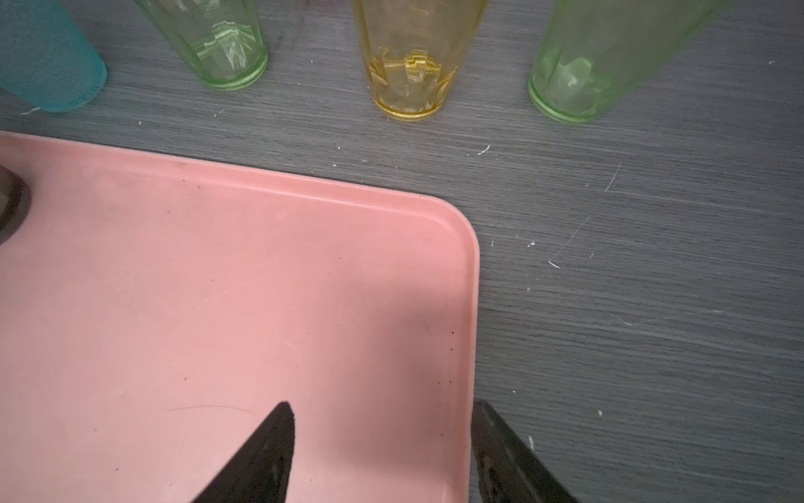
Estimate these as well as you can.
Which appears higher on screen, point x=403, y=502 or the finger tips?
the finger tips
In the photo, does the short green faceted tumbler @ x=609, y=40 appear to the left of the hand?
no
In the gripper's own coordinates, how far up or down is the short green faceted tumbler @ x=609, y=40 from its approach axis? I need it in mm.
up: 115 mm
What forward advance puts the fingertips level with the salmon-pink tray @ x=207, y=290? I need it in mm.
83 mm
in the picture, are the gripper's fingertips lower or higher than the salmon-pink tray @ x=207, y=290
lower
